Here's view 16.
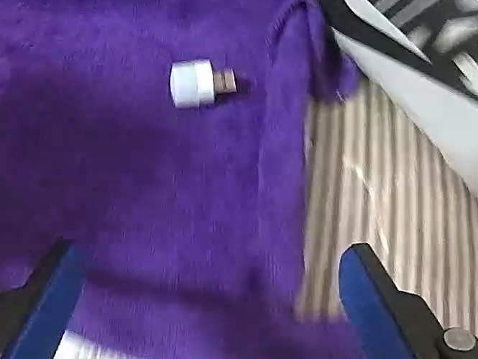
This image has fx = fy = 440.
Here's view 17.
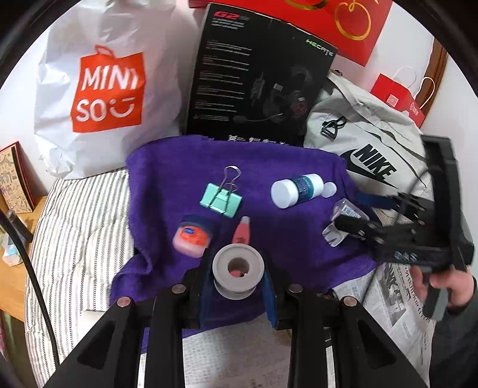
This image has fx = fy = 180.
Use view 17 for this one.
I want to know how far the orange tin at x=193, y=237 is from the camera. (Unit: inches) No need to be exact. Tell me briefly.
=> Close to 6 inches.
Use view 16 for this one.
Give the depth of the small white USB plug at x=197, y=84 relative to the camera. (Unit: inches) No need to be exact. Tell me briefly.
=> Looks like 9 inches.
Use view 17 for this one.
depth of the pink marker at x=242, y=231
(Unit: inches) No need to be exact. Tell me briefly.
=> Estimated at 7 inches.
